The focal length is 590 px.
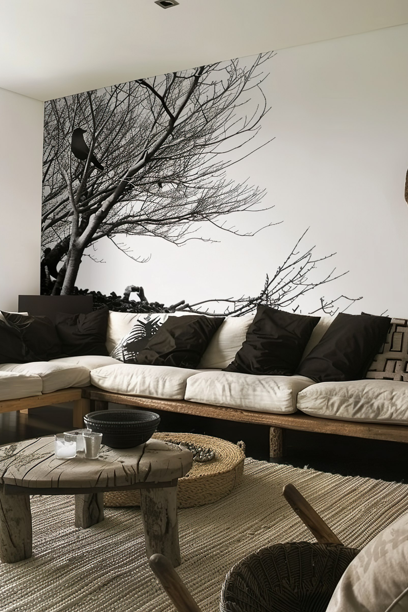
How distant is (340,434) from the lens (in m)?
3.40

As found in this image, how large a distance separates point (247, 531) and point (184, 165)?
3.76 meters

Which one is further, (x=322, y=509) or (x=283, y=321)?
(x=283, y=321)

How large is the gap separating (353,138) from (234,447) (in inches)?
106

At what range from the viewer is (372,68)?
4.48 m

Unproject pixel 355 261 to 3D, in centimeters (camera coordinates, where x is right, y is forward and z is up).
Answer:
(116, 454, 34)

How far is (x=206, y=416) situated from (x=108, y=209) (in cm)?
274

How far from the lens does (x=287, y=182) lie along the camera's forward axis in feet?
15.9

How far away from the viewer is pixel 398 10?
4.11 meters

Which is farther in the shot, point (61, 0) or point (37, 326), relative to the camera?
point (37, 326)

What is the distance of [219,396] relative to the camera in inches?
149

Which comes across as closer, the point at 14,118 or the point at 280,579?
the point at 280,579

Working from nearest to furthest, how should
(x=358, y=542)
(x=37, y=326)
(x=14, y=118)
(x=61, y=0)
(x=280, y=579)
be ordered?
(x=280, y=579)
(x=358, y=542)
(x=61, y=0)
(x=37, y=326)
(x=14, y=118)

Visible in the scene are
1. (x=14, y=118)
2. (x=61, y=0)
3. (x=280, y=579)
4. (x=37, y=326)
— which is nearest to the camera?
(x=280, y=579)

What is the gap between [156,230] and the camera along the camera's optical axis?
555 centimetres

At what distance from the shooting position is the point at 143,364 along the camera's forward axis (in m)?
4.52

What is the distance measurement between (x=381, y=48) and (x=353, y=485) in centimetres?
322

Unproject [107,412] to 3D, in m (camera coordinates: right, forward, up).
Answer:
(-0.38, 2.32, -0.41)

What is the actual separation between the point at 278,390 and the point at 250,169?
2211 millimetres

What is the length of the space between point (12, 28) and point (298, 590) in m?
4.48

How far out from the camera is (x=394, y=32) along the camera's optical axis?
14.3ft

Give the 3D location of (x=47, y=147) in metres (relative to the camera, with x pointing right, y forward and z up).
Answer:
(-1.64, 6.17, 1.66)

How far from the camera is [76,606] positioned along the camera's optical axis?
1.76m
